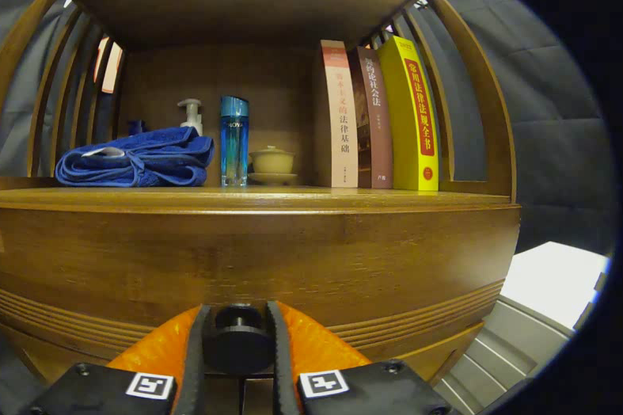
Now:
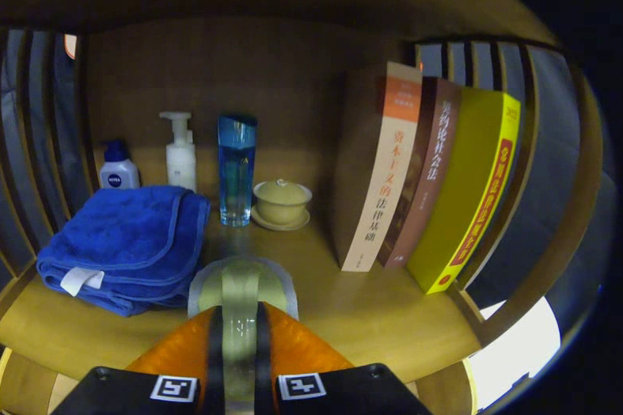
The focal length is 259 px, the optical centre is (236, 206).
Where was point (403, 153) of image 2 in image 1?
[345, 85]
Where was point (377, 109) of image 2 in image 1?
[321, 66]
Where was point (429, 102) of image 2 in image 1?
[355, 59]
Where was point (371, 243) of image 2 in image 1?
[348, 154]
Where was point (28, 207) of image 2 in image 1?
[66, 136]
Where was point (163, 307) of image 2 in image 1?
[173, 184]
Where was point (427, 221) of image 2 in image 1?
[390, 139]
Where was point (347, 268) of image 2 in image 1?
[336, 184]
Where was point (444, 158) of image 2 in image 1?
[380, 90]
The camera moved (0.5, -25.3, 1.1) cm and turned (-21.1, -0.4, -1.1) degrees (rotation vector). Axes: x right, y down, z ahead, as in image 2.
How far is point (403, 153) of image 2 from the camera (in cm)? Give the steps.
Match in image 1: (345, 85)
Lens distortion: too large to triangulate
Estimated depth: about 22.3 cm
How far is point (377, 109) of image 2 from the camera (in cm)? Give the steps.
Match in image 1: (321, 66)
Lens distortion: too large to triangulate
Estimated depth: about 22.5 cm
